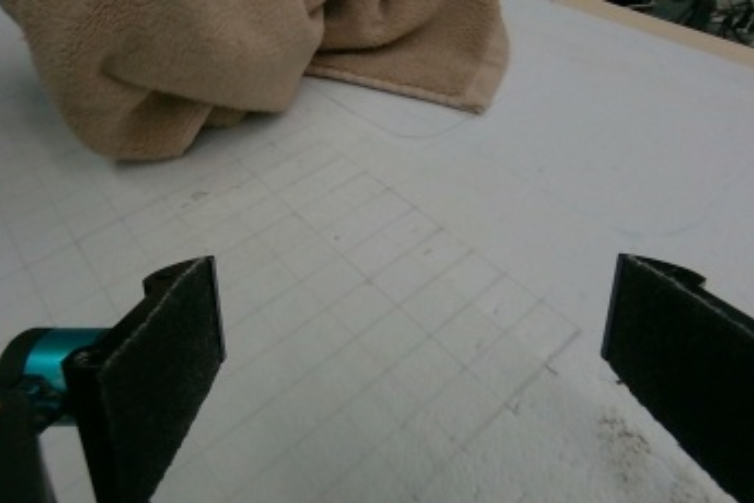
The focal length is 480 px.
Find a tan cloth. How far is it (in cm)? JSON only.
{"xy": [156, 68], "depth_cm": 23.7}
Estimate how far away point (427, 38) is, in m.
0.328
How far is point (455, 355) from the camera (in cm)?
18.6
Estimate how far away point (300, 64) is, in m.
0.290
